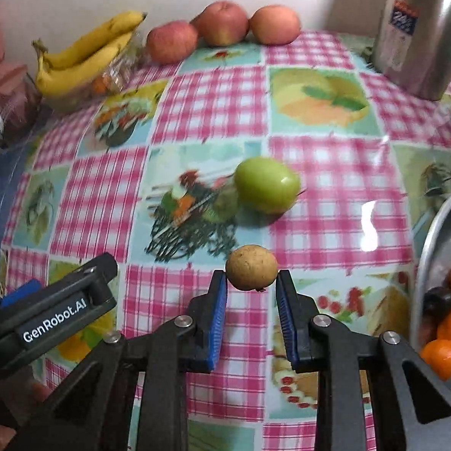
> Jaw opening for the small brown fruit?
~2.7 centimetres
> Tell me: the checked tablecloth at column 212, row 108 or the small brown fruit, which is nearer the camera?
the small brown fruit
> Give me the depth of the bananas.
~23.2 centimetres
